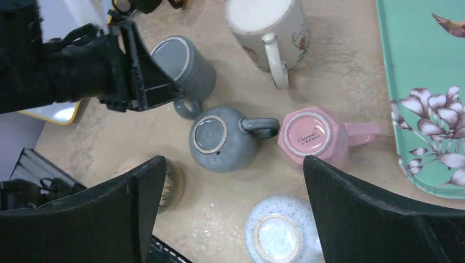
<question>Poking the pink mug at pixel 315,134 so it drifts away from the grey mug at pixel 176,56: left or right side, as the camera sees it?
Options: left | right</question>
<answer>left</answer>
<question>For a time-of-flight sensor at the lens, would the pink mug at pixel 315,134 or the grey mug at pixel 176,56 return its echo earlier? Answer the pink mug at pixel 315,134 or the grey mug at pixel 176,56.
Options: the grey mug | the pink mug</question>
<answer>the pink mug</answer>
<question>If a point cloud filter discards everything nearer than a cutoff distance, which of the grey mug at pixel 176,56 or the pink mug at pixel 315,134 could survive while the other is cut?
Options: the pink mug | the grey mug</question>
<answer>the grey mug</answer>
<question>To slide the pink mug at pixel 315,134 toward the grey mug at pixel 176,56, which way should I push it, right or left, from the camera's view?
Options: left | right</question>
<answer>left</answer>
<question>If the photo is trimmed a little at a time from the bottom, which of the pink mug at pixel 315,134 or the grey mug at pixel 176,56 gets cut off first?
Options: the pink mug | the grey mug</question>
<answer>the pink mug</answer>
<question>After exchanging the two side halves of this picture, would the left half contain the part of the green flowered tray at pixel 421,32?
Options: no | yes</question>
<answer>yes</answer>
